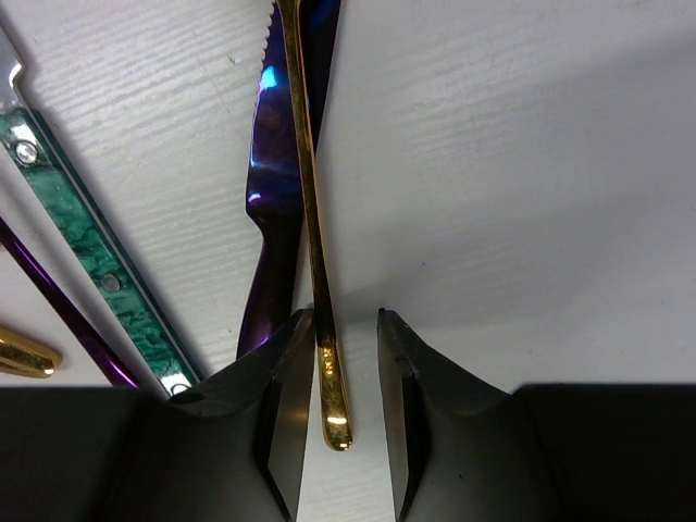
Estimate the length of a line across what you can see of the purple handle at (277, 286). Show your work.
Physical size ≈ 1.4 cm
Endpoints: (252, 283), (293, 289)
Apparent size = √((293 − 252)² + (289 − 283)²) = 41 px
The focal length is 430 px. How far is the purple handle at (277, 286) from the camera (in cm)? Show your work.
Depth = focal length × physical size / apparent size = 430 × 1.4 / 41 = 14.7 cm
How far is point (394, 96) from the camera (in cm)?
12.6
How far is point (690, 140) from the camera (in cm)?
12.8
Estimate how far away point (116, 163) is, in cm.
13.4
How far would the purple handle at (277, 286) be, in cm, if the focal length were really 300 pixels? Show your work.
Depth = focal length × physical size / apparent size = 300 × 1.4 / 41 = 10.2 cm
